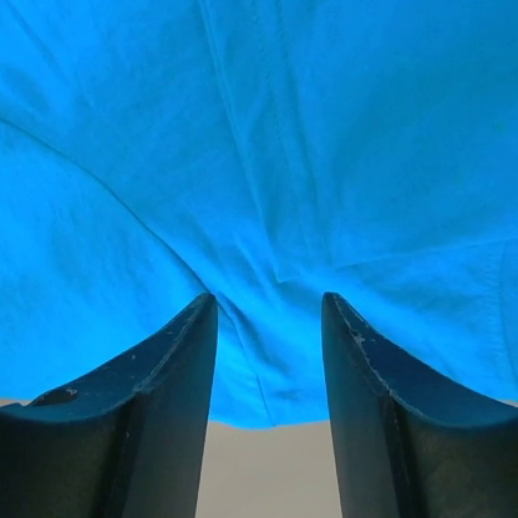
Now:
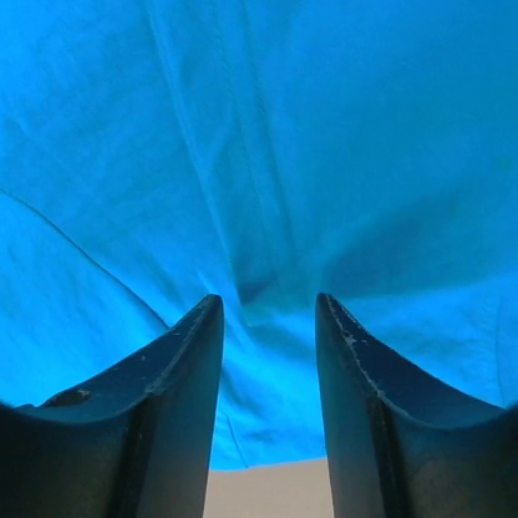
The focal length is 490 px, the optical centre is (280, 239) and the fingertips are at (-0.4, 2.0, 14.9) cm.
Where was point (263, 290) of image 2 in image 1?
[291, 248]
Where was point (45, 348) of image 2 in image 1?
[97, 309]
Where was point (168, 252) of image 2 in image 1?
[209, 215]
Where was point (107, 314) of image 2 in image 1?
[154, 275]
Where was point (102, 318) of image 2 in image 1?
[149, 279]
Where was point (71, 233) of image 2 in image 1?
[125, 198]
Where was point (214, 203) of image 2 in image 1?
[250, 167]
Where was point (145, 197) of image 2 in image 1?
[190, 164]
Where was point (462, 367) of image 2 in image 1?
[471, 322]
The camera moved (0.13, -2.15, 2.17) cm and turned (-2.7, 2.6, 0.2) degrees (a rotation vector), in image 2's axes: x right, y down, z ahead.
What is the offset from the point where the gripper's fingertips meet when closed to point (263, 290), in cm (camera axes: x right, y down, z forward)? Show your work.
In image 1: (291, 248)
Lens distortion: small
With the camera's turn undone = (291, 248) rotated by (2.7, -2.6, -0.2) degrees = (269, 225)
Shift in y = 225 − 290 = -65 px
Pixels from centre = 225 − 239 = -14 px
Depth = (focal length × move down − pixels from centre × move ahead) ÷ shift = (490 × (-2.15) − (-14) × 2.17) ÷ (-65) = (-1053.5 − (-30.38)) ÷ (-65) = -1023.12 ÷ (-65) = 15.7 cm
Right of the camera = (x − centre x) × depth ÷ focal length = (263 − 280) × 15.7 ÷ 490 = -0.5 cm
Down from the camera = (y − centre y) × depth ÷ focal length = (290 − 239) × 15.7 ÷ 490 = 1.6 cm
From the fingertips = (right, down, depth) − fingertips = (-0.5, 1.6, 15.7) − (-0.4, 2.0, 14.9) = (-0.1, -0.4, 0.8) cm
Would the fingertips close on that exact spot? maybe
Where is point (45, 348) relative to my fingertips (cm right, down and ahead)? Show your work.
In image 1: (97, 309)
Lens distortion: small
With the camera's turn undone = (97, 309) rotated by (2.7, -2.6, -0.2) degrees = (73, 287)
Shift in y = 287 − 348 = -61 px
Pixels from centre = 287 − 239 = 48 px
Depth = (focal length × move down − pixels from centre × move ahead) ÷ shift = (490 × (-2.15) − 48 × 2.17) ÷ (-61) = (-1053.5 − 104.16) ÷ (-61) = -1157.66 ÷ (-61) = 19.0 cm
Right of the camera = (x − centre x) × depth ÷ focal length = (45 − 280) × 19.0 ÷ 490 = -9.1 cm
Down from the camera = (y − centre y) × depth ÷ focal length = (348 − 239) × 19.0 ÷ 490 = 4.2 cm
From the fingertips = (right, down, depth) − fingertips = (-9.1, 4.2, 19.0) − (-0.4, 2.0, 14.9) = (-8.7, 2.2, 4.1) cm
Would the fingertips close on that exact spot? no
